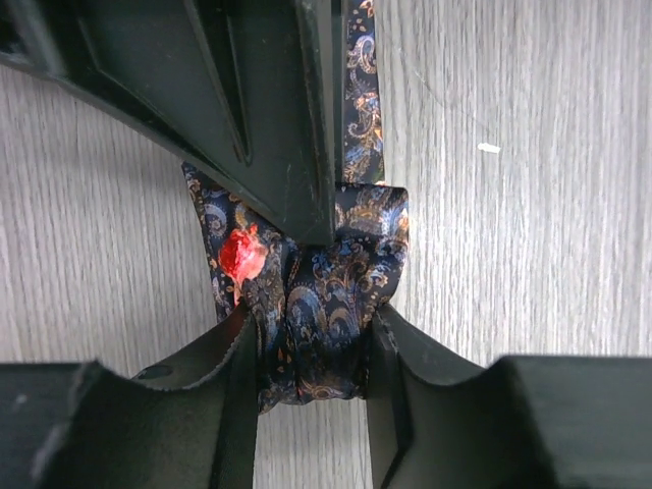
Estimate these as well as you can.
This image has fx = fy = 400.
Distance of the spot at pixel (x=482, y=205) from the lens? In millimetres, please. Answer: 158 mm
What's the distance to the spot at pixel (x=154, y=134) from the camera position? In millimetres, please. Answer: 98 mm
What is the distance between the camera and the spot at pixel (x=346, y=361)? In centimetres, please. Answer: 12 cm
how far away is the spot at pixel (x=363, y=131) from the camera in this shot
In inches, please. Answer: 5 in
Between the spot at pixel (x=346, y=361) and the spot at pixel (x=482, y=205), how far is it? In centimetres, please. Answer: 8 cm
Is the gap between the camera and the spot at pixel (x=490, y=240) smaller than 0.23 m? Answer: yes
